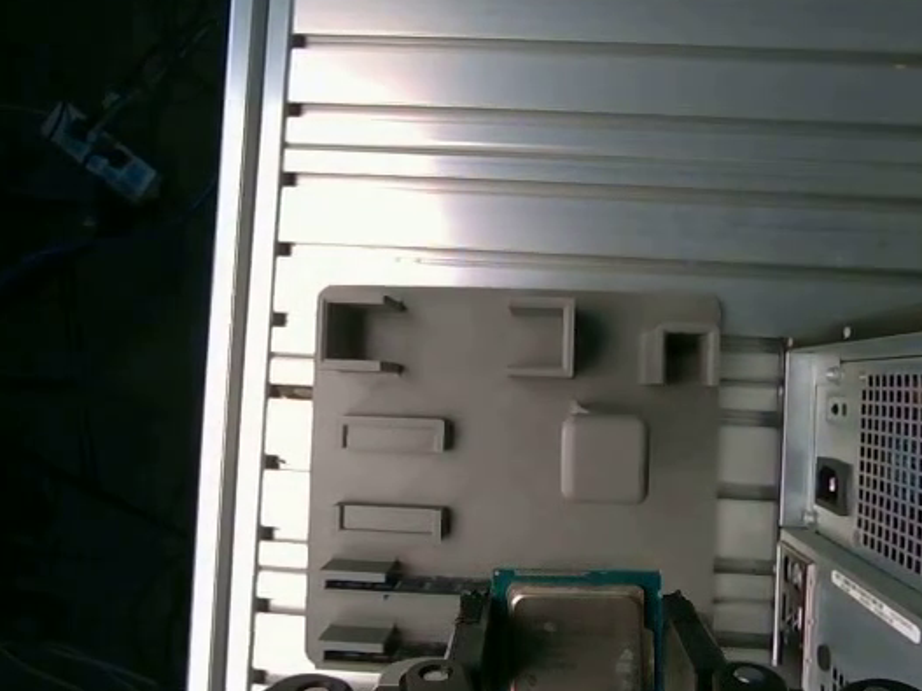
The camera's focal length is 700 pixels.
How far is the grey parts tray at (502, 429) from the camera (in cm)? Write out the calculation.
Physical size ≈ 21.7 cm
Edges: (311, 475), (714, 484)
Apparent size = sqrt((714 - 311)^2 + (484 - 475)^2) = 403 px
Distance from the camera = focal length * physical size / apparent size = 700 * 21.7 / 403 = 37.7 cm
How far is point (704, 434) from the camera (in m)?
0.368
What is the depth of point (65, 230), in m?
1.261
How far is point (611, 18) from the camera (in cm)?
38.3
